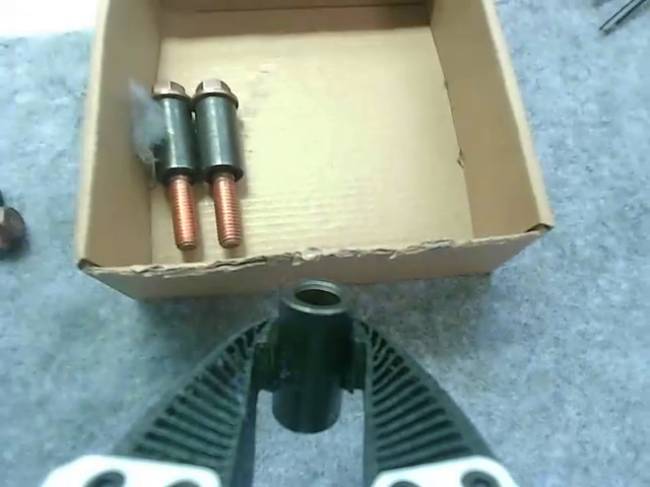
Question: Pixel (579, 374) is how far from the camera, in mm? A rough figure will do. Format: JSON
Answer: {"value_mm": 185}

Question: Can you tell how far the dark sleeve at pixel (311, 364) is from the camera, in mm? A rough figure will do. Format: JSON
Answer: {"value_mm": 114}

Question: Given 240 mm, is pixel (604, 384) nearer the camera than that? Format: JSON
Answer: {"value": true}

